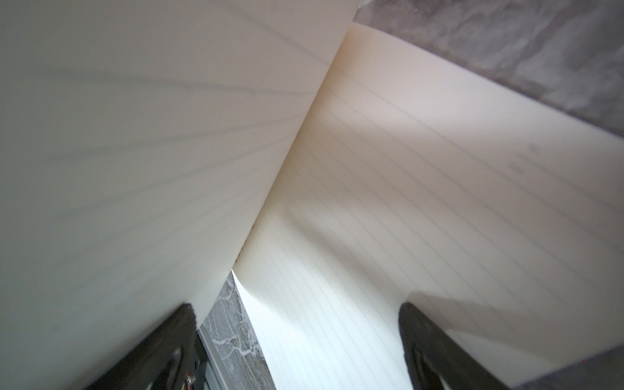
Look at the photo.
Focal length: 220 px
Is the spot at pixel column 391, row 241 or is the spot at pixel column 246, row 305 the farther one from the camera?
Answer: The spot at pixel column 246, row 305.
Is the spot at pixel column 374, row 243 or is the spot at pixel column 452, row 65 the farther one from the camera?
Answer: The spot at pixel column 374, row 243.
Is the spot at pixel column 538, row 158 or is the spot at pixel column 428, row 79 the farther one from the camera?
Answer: The spot at pixel column 428, row 79.
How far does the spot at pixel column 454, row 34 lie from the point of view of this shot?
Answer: Estimated at 8.6 cm.
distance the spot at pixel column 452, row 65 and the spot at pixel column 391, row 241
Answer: My estimate is 7.2 cm.
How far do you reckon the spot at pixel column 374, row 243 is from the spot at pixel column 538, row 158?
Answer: About 6.5 cm.
